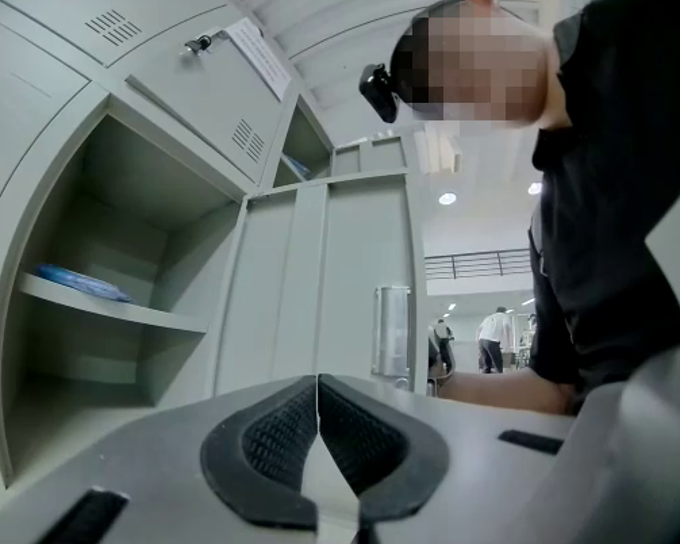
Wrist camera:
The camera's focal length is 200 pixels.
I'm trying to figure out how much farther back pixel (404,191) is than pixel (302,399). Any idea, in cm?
~16.1 centimeters.

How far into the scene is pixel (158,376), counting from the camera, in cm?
~30.7 centimeters.

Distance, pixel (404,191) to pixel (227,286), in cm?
~26.9 centimeters.

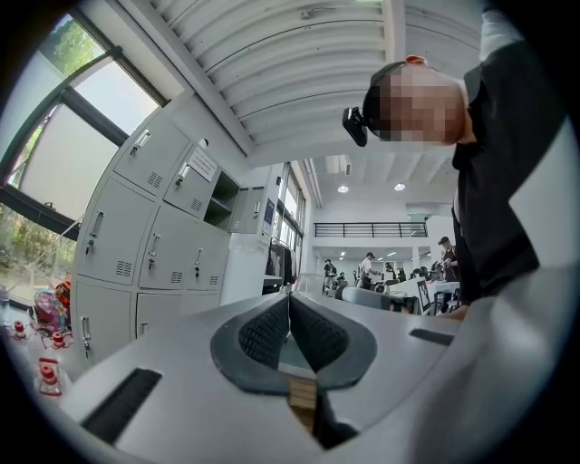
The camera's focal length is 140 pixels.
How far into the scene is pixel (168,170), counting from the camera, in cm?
~58.0 centimeters.

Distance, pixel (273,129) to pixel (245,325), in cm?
~217.3 centimeters.

